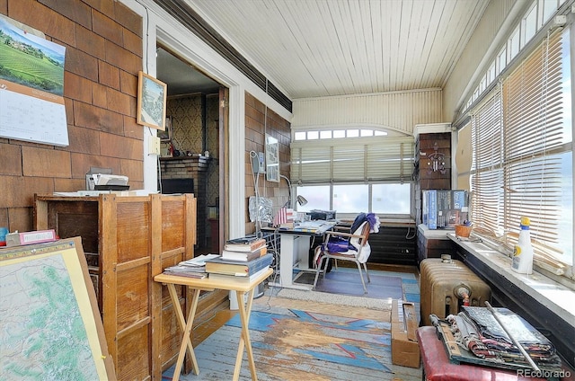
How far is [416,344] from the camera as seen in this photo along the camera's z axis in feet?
6.86

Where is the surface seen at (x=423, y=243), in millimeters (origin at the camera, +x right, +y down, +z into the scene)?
(1670, 656, 3557)

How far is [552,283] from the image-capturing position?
141 centimetres

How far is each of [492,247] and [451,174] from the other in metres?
2.00

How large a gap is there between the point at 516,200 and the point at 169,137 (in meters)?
4.96

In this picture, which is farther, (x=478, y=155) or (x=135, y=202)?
(x=478, y=155)

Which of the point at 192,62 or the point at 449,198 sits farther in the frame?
the point at 449,198

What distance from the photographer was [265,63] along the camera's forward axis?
3.86m

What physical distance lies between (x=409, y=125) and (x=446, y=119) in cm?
60

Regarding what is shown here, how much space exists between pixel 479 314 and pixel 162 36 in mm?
2883

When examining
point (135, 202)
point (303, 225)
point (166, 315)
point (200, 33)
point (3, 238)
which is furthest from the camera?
point (303, 225)

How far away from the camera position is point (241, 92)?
3498 mm

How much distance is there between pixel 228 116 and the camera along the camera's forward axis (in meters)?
3.46

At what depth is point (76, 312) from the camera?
1.17 meters

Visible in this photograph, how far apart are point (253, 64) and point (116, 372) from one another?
349 cm

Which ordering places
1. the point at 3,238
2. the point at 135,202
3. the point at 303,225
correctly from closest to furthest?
the point at 3,238, the point at 135,202, the point at 303,225

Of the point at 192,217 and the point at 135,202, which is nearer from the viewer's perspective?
the point at 135,202

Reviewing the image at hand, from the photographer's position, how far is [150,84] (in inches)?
85.2

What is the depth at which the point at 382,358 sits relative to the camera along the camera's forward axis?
2.21 metres

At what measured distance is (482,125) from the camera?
283 centimetres

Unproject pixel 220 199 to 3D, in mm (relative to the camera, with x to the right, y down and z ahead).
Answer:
(-806, 103, 3488)

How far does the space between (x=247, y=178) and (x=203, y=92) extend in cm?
223

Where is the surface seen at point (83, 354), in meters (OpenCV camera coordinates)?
(-0.81, 0.65, 1.15)
